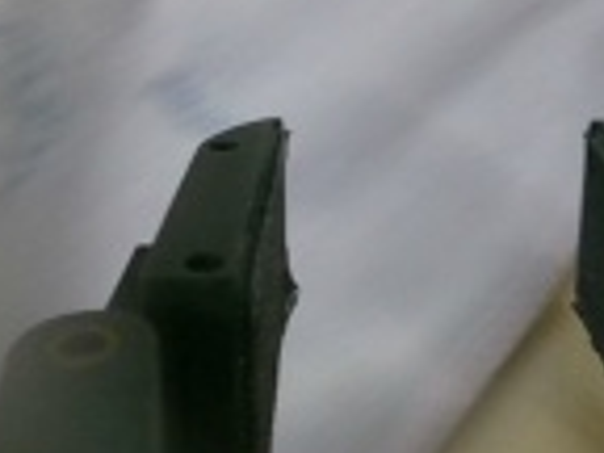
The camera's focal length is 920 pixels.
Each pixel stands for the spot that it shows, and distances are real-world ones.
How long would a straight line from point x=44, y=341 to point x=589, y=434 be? Approximately 0.101 metres.
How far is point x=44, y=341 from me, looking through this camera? Approximately 0.070 metres.
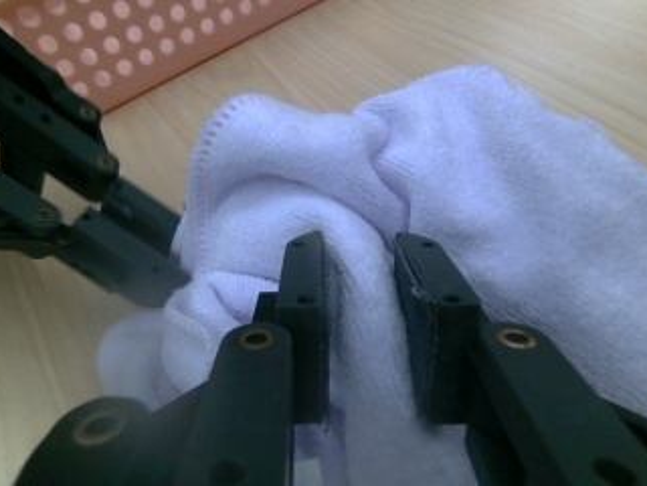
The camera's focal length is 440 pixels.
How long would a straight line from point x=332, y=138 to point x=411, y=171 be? Approximately 0.023 metres.
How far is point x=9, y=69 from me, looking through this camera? Approximately 0.152 metres.
